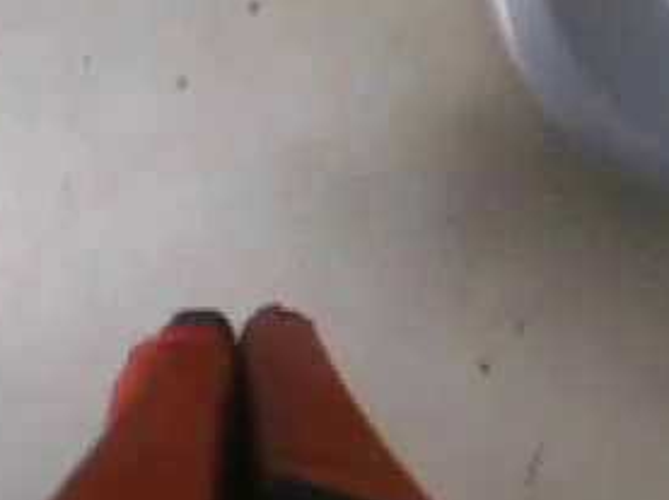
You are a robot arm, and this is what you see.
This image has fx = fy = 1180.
The spot at pixel [614, 160] is how far from the camera? Report lengths in cm. -> 14.2 cm
The spot at pixel [648, 334] is how far from the camera? Report lengths in cm. -> 15.8 cm
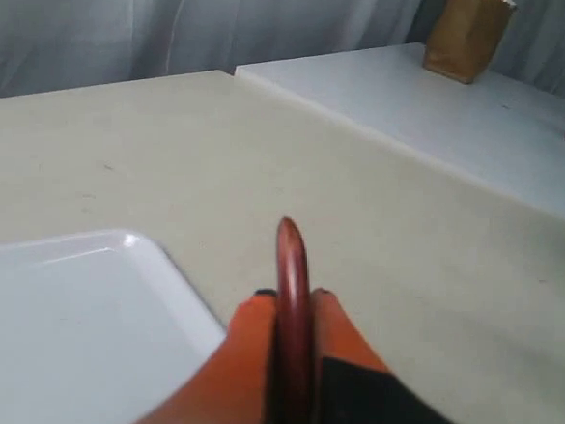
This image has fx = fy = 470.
The spot at pixel [449, 100] is how far from the camera? Report lengths in cm. -> 113.4 cm
The spot at pixel [362, 348] is how far from the camera? Report lengths in cm. -> 9.0 cm
